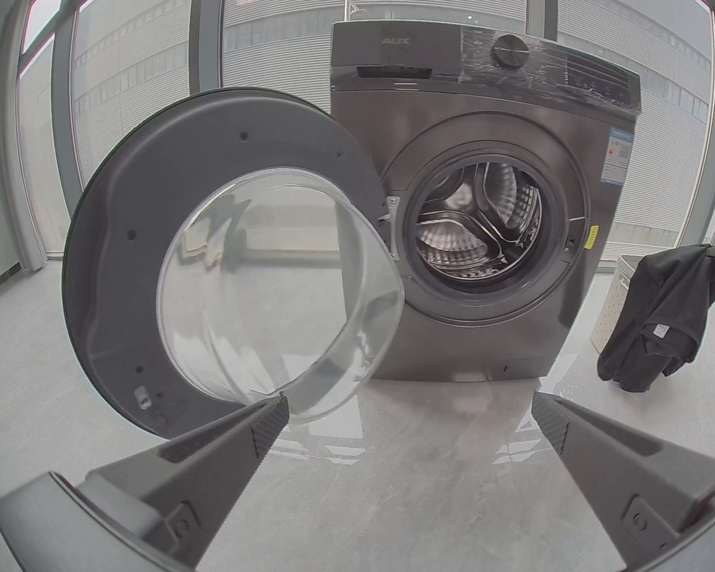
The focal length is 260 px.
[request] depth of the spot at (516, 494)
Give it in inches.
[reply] Around 16.6 in.
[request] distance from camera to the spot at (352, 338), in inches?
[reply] Close to 15.7 in.
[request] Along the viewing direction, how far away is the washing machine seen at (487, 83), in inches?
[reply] 12.2 in from the camera.
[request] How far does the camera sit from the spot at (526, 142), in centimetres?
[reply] About 35.4 cm.
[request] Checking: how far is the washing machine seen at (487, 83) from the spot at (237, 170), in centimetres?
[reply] Approximately 38.9 cm.
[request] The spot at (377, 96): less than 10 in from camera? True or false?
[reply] false
